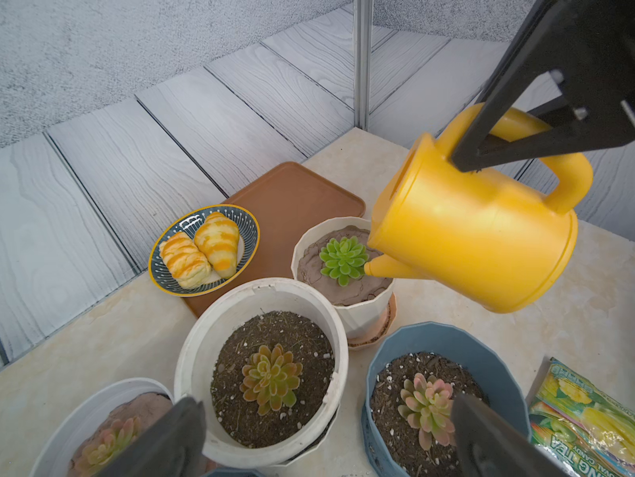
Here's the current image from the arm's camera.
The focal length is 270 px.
The estimated depth of the brown tray at pixel (292, 194) from the camera is 604 millimetres.
Point (135, 406) and the brown tray at pixel (292, 194) are 441 millimetres apart.
In this photo, of point (235, 406) and the yellow watering can at pixel (477, 243), the one closer to the camera is the yellow watering can at pixel (477, 243).
Relative to the camera, the white pot at pixel (193, 351) sits at a depth of 264 millimetres.
Comparing the green succulent at pixel (342, 256) and point (605, 17), the smaller distance from the camera belongs to point (605, 17).
In this image, the depth of point (620, 384) is roughly 328 millimetres.
The white pot at pixel (193, 351) and the yellow watering can at pixel (477, 243) are 269 millimetres apart.
